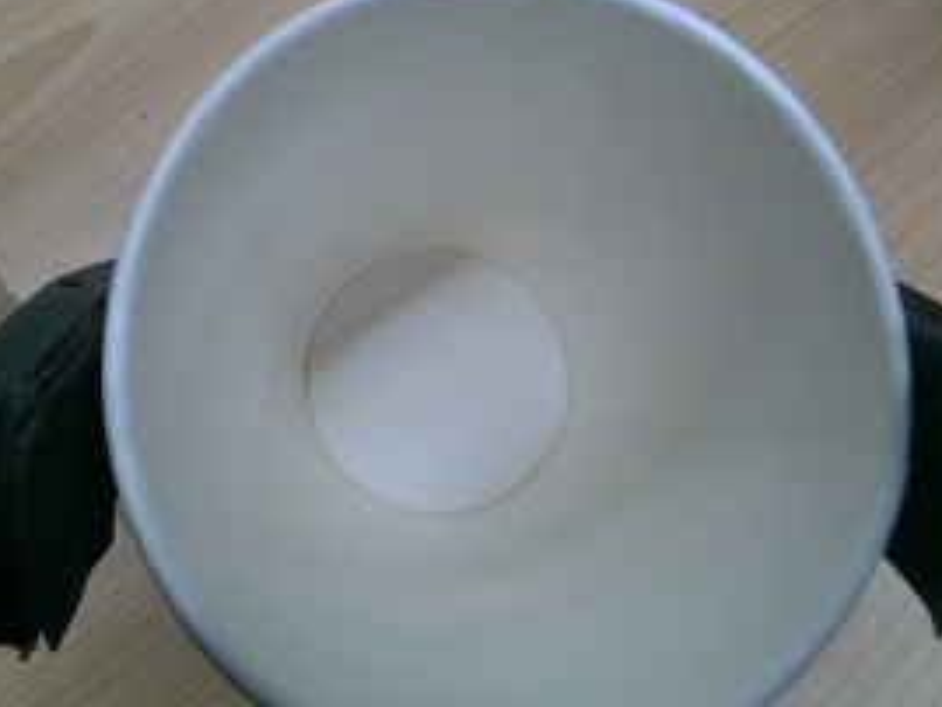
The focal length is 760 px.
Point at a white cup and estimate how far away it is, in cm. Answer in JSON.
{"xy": [506, 334], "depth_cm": 15.0}
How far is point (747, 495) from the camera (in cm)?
8.1
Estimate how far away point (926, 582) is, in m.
0.073
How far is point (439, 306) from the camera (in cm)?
15.3
